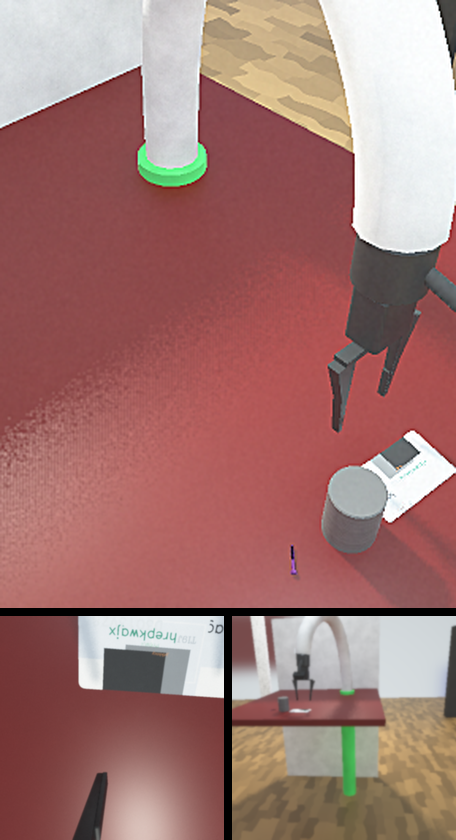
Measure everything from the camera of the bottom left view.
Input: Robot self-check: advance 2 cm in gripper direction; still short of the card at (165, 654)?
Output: yes
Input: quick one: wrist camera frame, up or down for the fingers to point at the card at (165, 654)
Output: up
